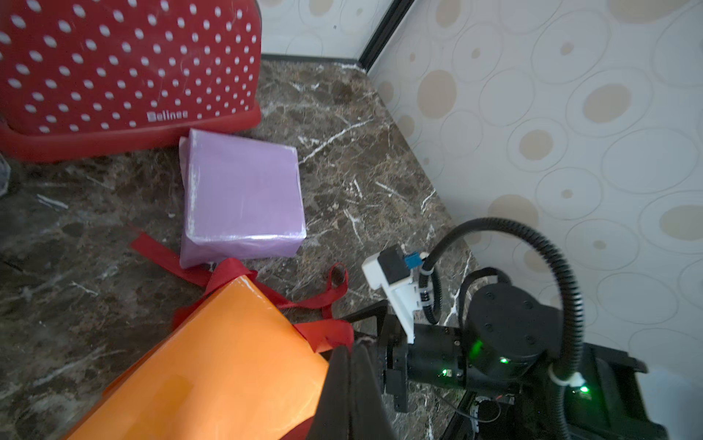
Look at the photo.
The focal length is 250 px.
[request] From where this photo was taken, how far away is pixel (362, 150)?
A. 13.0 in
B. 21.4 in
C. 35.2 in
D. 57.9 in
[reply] B. 21.4 in
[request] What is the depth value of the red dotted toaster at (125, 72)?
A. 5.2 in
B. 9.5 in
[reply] B. 9.5 in
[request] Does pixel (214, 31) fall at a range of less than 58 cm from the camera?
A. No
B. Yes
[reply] B. Yes
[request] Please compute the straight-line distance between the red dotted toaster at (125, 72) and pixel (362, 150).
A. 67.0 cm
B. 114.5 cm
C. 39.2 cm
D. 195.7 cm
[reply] C. 39.2 cm
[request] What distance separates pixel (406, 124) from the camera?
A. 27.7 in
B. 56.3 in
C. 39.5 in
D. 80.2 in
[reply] A. 27.7 in
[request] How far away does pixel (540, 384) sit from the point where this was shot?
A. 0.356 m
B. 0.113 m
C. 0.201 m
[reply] C. 0.201 m
